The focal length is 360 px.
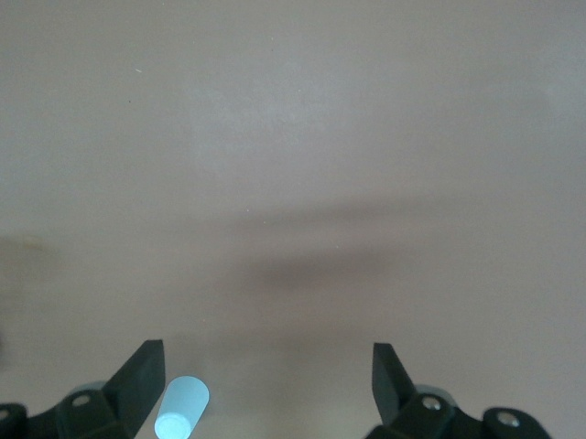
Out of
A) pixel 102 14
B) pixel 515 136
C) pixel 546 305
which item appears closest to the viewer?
pixel 102 14

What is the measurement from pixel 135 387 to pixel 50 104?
0.563 metres

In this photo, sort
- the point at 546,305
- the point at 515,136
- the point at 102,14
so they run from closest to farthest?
the point at 102,14, the point at 515,136, the point at 546,305

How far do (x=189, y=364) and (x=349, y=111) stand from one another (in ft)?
1.625

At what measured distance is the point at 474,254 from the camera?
0.575 metres

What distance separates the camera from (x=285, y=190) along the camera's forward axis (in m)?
0.556

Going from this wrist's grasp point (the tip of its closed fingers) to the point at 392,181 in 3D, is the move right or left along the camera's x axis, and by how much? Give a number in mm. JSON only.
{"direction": "right", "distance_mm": 162}

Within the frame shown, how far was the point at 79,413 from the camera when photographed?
10.0 cm

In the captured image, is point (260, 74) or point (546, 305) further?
point (546, 305)

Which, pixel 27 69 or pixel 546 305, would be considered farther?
pixel 546 305

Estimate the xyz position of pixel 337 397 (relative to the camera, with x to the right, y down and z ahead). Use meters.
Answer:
(0.074, 0.310, 0.618)

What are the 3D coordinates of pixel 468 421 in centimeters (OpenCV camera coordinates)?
(5.1, 6.0, 10.4)

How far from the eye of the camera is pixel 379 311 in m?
0.591

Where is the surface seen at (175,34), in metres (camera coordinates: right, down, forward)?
(-0.175, -0.273, 0.514)

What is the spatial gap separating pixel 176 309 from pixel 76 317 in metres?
0.171

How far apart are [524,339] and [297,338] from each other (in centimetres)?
38.9

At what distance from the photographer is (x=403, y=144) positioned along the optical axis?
54.4 centimetres

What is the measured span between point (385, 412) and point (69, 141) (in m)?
0.594

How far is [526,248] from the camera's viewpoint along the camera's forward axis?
57.4 cm

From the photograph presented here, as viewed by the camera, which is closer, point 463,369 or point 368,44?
point 368,44

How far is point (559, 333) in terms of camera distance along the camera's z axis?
599mm

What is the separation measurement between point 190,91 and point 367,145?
0.279 metres

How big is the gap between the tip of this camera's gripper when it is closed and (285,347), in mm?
465

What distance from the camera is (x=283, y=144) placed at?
1.782ft

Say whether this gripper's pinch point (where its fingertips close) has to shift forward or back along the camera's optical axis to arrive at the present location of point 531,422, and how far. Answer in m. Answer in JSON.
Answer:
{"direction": "back", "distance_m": 0.070}

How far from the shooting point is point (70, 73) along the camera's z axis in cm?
52.2

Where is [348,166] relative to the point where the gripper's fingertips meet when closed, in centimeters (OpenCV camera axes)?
(9.3, -14.4, 38.6)
